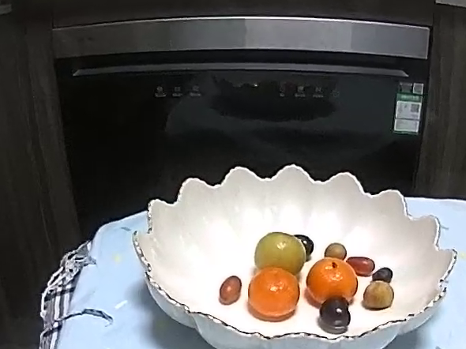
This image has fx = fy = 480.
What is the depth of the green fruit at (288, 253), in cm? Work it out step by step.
Actual span ≈ 4.7 cm
Endpoints: (255, 248), (306, 256)
Apparent span = √((306 − 255)² + (256 − 248)²) = 52 px
Distance from the camera = focal length × actual span / apparent span = 480 × 4.7 / 52 = 43.4 cm
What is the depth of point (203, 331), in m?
0.336
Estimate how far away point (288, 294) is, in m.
0.404
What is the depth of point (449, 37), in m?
0.622
